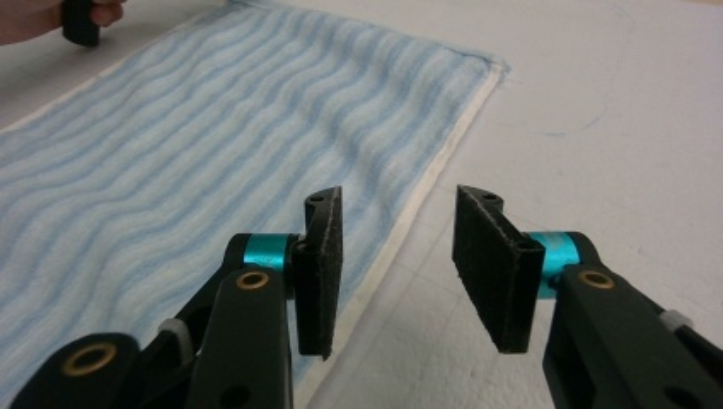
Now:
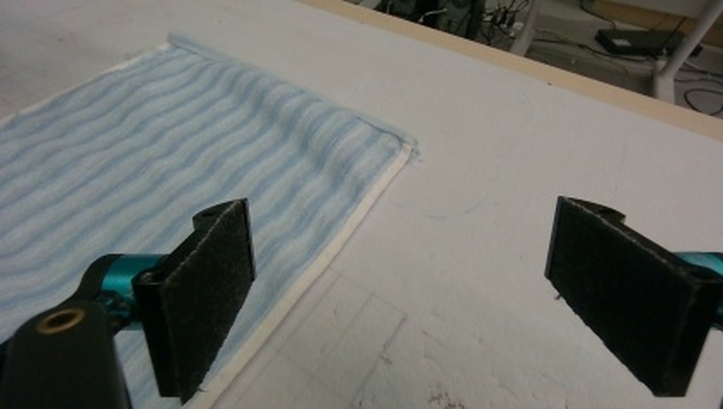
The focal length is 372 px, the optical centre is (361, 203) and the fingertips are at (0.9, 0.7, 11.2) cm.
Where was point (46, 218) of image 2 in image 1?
[148, 165]
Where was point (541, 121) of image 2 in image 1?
[646, 32]
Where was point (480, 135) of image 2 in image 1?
[576, 50]
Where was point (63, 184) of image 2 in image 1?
[155, 134]
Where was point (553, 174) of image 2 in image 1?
[676, 82]
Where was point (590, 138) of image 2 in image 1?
[712, 42]
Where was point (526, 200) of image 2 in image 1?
[651, 109]
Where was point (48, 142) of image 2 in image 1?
[132, 98]
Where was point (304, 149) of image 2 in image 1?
[385, 77]
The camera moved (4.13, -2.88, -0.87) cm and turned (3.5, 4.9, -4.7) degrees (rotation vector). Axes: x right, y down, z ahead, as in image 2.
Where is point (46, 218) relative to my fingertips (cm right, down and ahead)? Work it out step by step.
Same point in image 1: (148, 165)
Lens distortion: small
Corrected for the turn = (148, 165) rotated by (-3.5, -4.9, 4.7) degrees = (108, 167)
Shift in x = 108 - 46 = 62 px
Pixels from centre = 108 - 361 = -253 px
Depth = (focal length * move right - pixels from centre * move ahead) / shift = (372 * 4.13 - (-253) * (-0.87)) / 62 = (1536.36 - 220.11) / 62 = 1316.25 / 62 = 21.2 cm
Right of the camera ~ -18.1 cm
Down from the camera ~ 0.9 cm
From the fingertips = (right, down, depth) - fingertips = (-18.1, 0.9, 21.2) - (0.9, 0.7, 11.2) = (-19.0, 0.2, 10.0) cm
If I closed now, would that point be between the fingertips? no
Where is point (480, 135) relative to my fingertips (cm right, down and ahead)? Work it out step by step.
Same point in image 1: (576, 50)
Lens distortion: small
Corrected for the turn = (576, 50) rotated by (-3.5, -4.9, 4.7) degrees = (542, 98)
Shift in x = 542 - 480 = 62 px
Pixels from centre = 542 - 361 = 181 px
Depth = (focal length * move right - pixels from centre * move ahead) / shift = (372 * 4.13 - 181 * (-0.87)) / 62 = (1536.36 - (-157.47)) / 62 = 1693.83 / 62 = 27.3 cm
Right of the camera = (x - centre x) * depth / focal length = (480 - 361) * 27.3 / 372 = 8.7 cm
Down from the camera = (y - centre y) * depth / focal length = (135 - 203) * 27.3 / 372 = -5.0 cm
From the fingertips = (right, down, depth) - fingertips = (8.7, -5.0, 27.3) - (0.9, 0.7, 11.2) = (7.8, -5.7, 16.1) cm
If I closed now, would that point be between the fingertips? no
